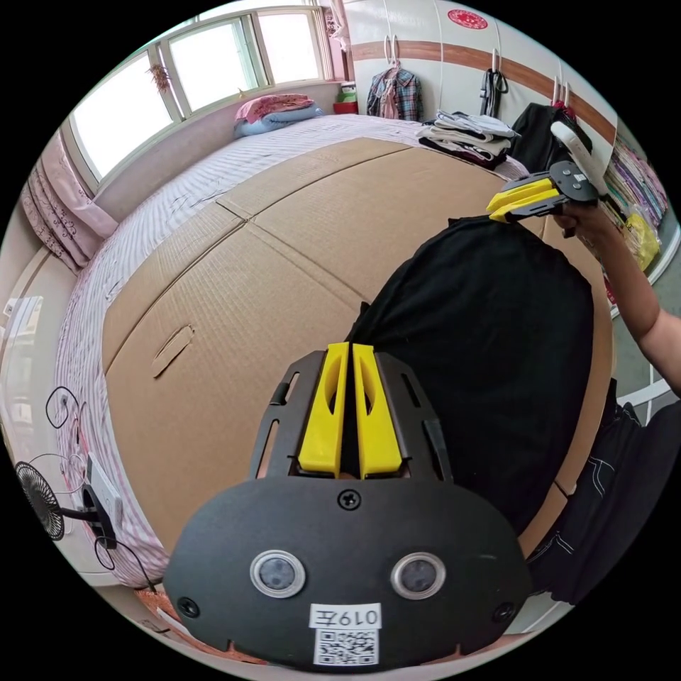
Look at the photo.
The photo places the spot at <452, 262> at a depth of 288 mm.
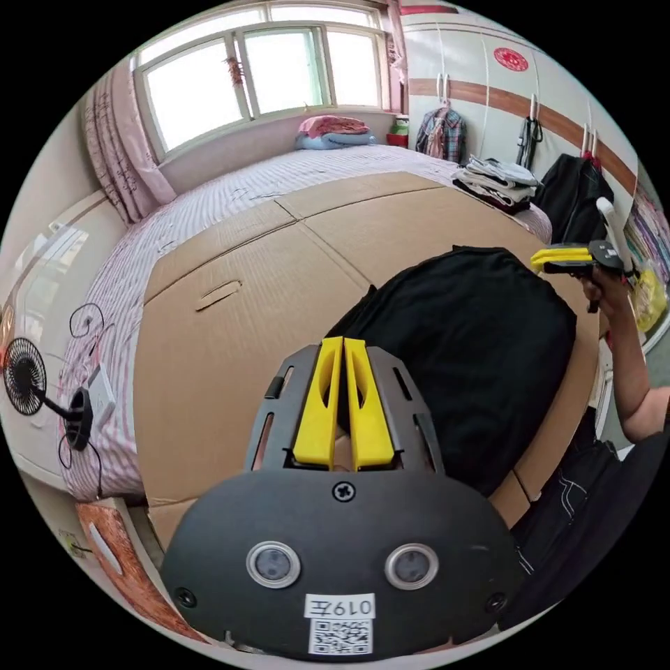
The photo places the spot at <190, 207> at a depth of 1026 mm.
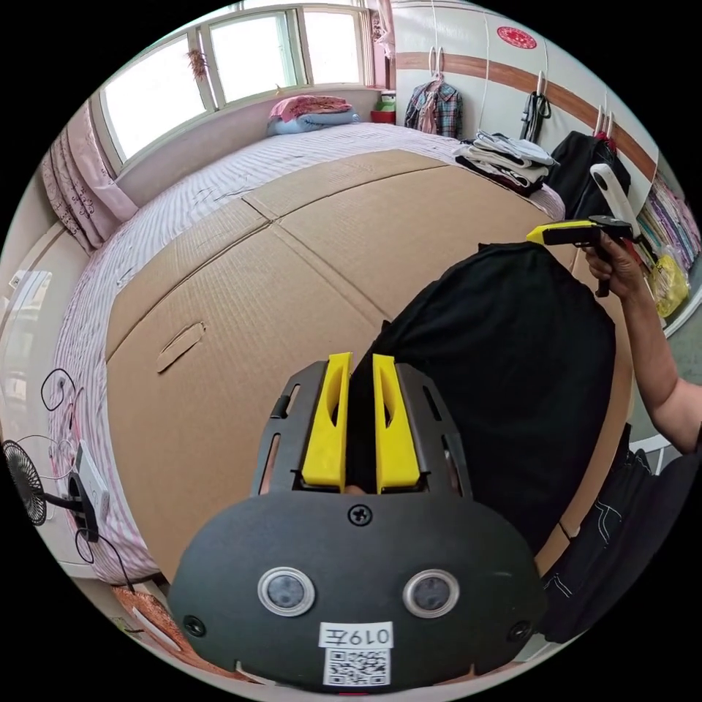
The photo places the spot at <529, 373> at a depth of 229 mm.
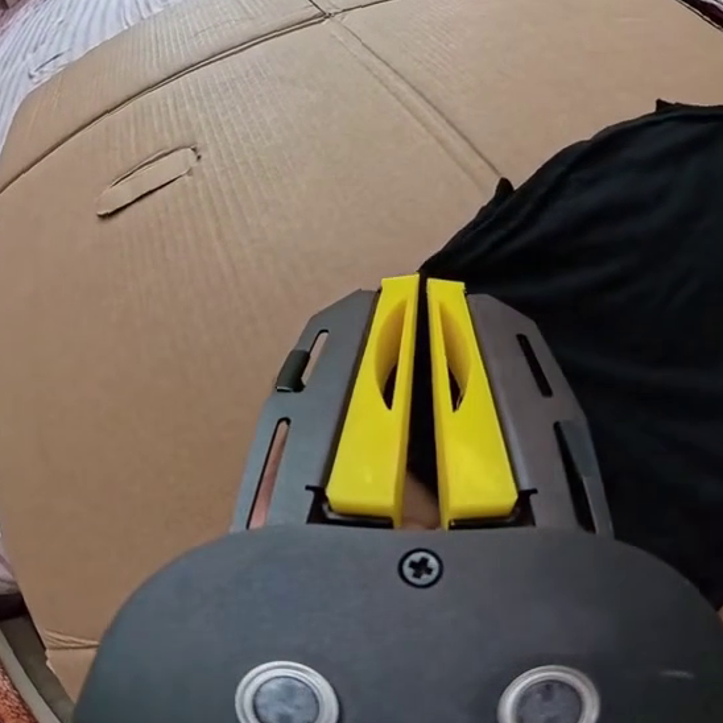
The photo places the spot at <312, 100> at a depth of 341 mm.
